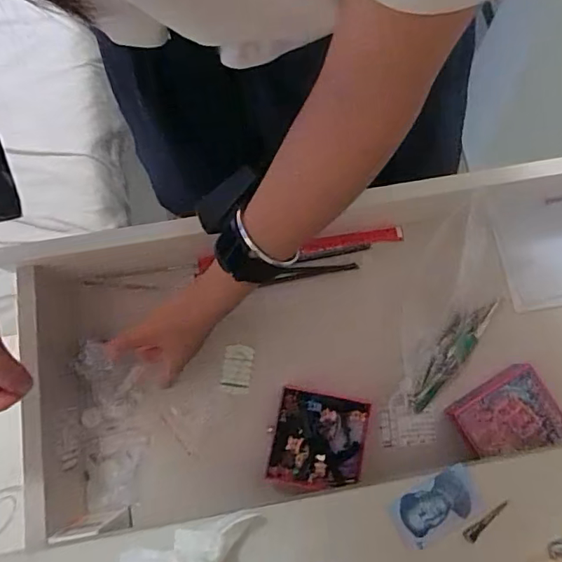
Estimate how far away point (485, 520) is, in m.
0.38
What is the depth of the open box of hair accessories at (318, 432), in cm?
48.7
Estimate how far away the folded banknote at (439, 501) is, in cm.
38.9
